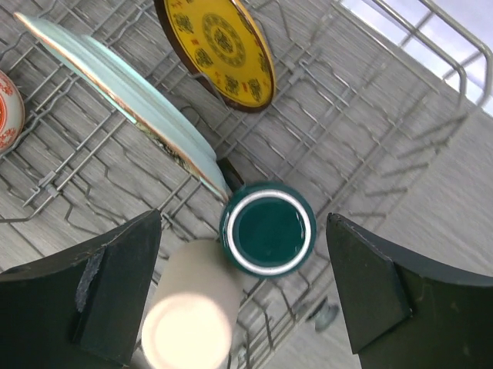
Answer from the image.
Tell me the name of whichever is farther from the gripper's fingertips, the yellow plate near (223, 46) or the cup near (189, 324). Answer in JSON.
Answer:
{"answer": "yellow plate"}
Assuming the gripper stays put, which way should the leaning green plate near (115, 84) be moved to align with it? Answer left or right. Answer in JSON.
Answer:
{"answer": "right"}
Taking the cup near (189, 324) as the fixed target, in which direction, right or left, must the teal mug near (267, 227) travel within the frame? Answer in JSON.
Answer:
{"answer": "left"}
With the cup near (189, 324) as the reference, is the teal mug near (267, 227) down or up on screen? Answer in JSON.
Answer:
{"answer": "up"}
